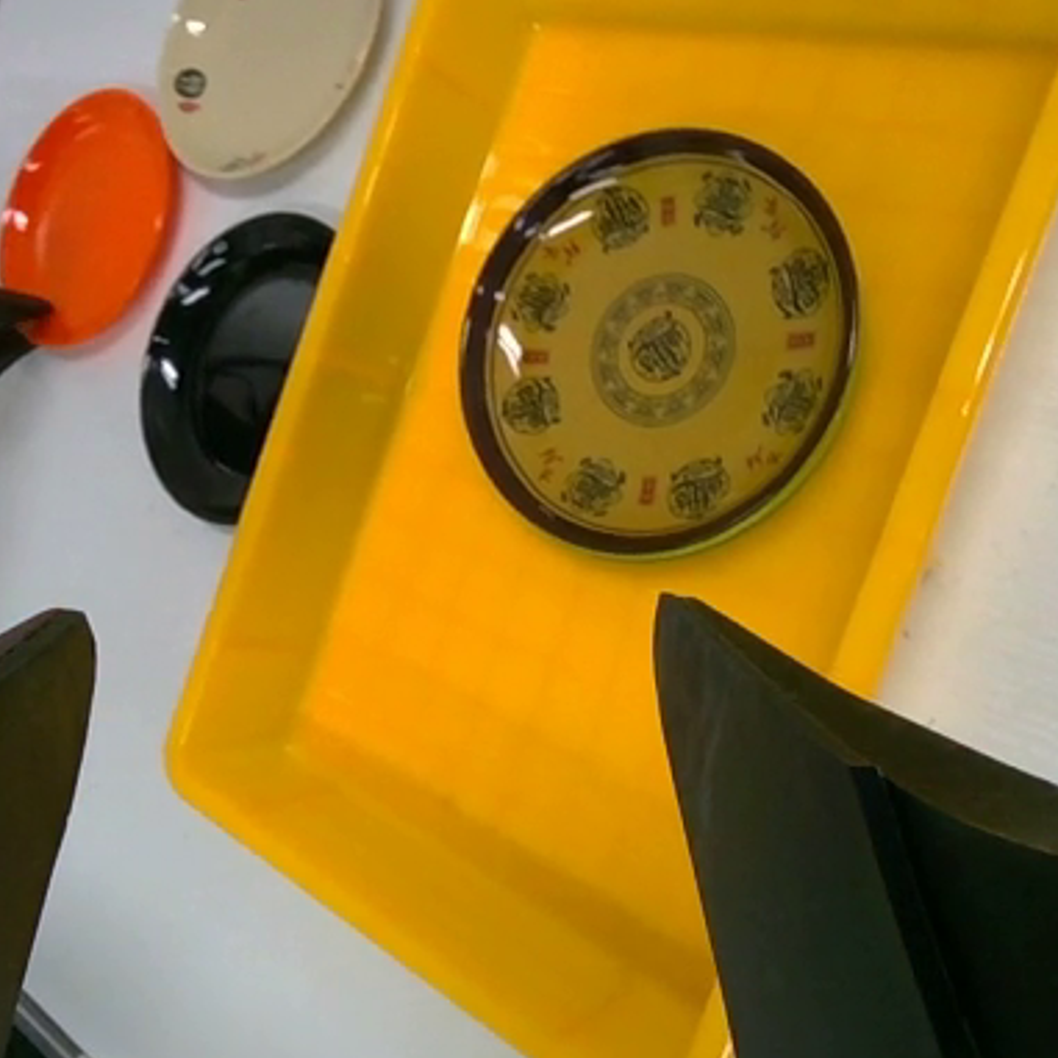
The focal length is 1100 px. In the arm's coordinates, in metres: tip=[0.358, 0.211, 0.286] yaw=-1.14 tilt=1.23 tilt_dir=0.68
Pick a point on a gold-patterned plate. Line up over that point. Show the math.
Gold-patterned plate: pixel (662, 317)
Spot straight below the gripper: (861, 719)
Error right in the image ≈ -0.044 m
Error up in the image ≈ 0.140 m
Image right, in the arm's axes = (cos(yaw), sin(yaw)) = (cos(-1.14), sin(-1.14)) = (0.418, -0.909)
Image up, in the arm's axes = (-sin(yaw), cos(yaw)) = (0.909, 0.418)
Move = error right * image right + error up * image up = -0.044 * (0.418, -0.909) + 0.140 * (0.909, 0.418) = (0.109, 0.099) m
New position = tip + move = (0.358, 0.211) + (0.109, 0.099) = (0.467, 0.310) m
Distance to move = sqrt(0.109^2 + 0.099^2) = 0.147 m
Already lined up (within 0.02 m)? 0.147 >= 0.02, so no
